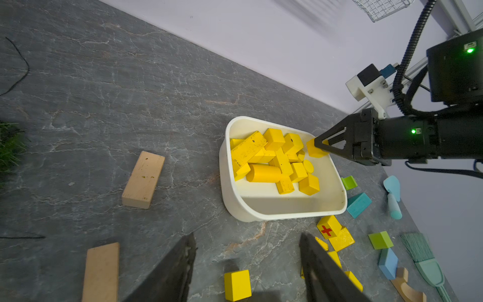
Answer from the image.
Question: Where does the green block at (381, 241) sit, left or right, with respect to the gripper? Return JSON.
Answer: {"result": "right"}

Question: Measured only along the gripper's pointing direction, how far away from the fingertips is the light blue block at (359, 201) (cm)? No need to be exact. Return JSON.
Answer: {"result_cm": 25}

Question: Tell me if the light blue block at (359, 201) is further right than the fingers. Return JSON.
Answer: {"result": true}

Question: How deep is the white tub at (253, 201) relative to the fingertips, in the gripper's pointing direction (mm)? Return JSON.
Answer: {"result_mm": 162}

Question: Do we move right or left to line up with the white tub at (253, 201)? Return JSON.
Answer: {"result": "right"}

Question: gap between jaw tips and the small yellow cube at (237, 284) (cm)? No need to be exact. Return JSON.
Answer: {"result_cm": 15}

